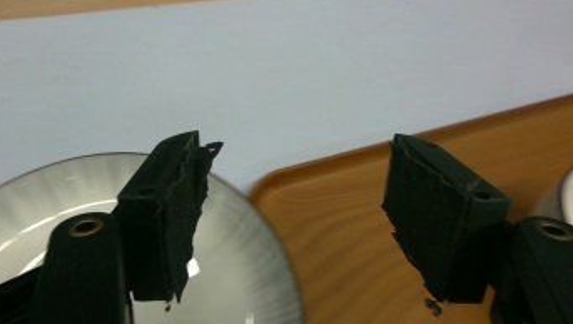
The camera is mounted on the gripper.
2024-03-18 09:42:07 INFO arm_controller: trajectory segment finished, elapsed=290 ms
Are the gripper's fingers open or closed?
They are open.
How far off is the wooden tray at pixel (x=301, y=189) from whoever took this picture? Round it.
Around 24 cm.
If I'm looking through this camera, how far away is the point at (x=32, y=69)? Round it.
That's 27 cm.
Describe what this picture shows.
Two black gripper fingers with ragged edges are held above a pale round dish and a brown wood-look tray, with a plain light surface behind them.
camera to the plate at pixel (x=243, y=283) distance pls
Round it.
Maybe 19 cm.
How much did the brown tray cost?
I can't tell the tray's price from a photo.
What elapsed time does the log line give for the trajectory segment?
290 ms
